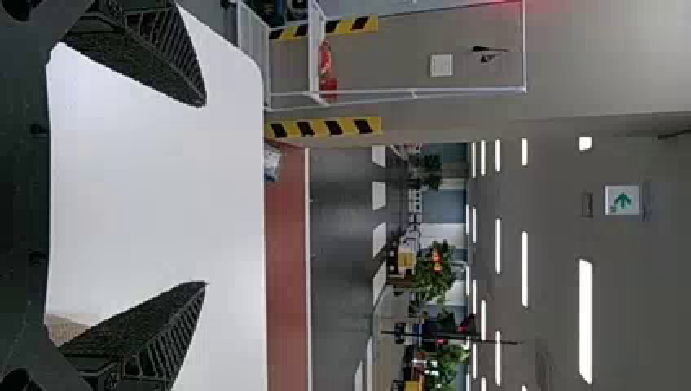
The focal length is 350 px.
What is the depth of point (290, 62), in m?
2.293
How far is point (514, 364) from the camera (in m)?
6.806
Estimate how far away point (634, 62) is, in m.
1.828
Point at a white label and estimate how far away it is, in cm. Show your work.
Pixel: (623, 196)
Opposite edges: (622, 186), (622, 214)
Size in the image = 214 − 186 = 28 px
True size ≈ 21.2 cm
Distance from the camera = focal length × true size / size in the image = 350 × 21.2 / 28 = 265.0 cm
